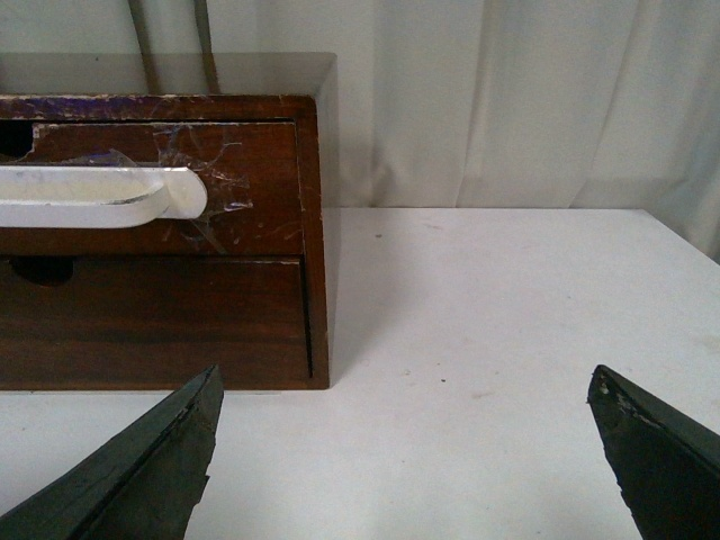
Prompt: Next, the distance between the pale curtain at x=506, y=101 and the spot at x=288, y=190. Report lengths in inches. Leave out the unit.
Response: 15.6

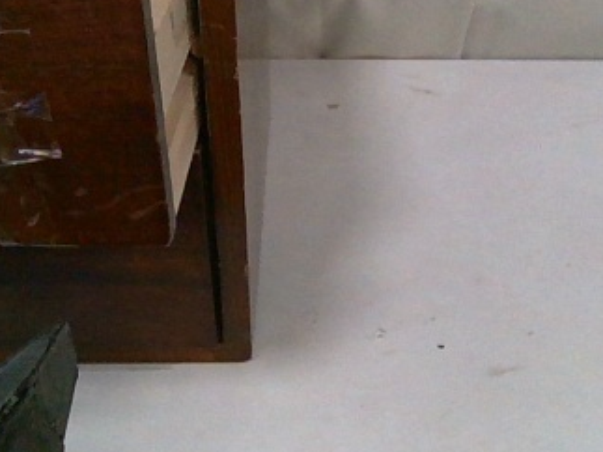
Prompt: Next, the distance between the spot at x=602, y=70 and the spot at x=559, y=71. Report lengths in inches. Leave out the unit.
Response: 1.5

